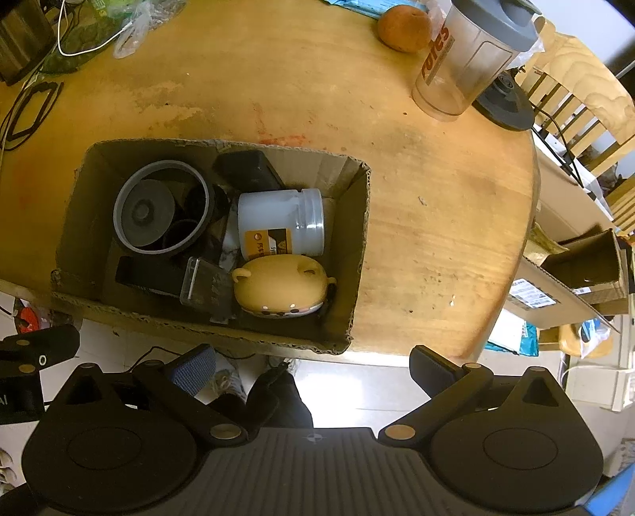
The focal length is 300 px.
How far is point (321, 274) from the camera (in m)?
0.210
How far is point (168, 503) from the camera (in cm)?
3.4
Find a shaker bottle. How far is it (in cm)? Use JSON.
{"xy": [464, 45], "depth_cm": 19.3}
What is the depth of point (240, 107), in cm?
28.4
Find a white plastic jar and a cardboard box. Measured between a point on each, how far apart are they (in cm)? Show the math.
White plastic jar: at (283, 221), depth ≈ 20.9 cm
Cardboard box: at (89, 251), depth ≈ 20.8 cm
Offset across the image ≈ 17.7 cm
Depth offset = 20.9 - 20.8 = 0.1 cm
Straight-line distance = √(offset across the image² + depth offset²) = √(17.7² + 0.1²) = 17.7 cm
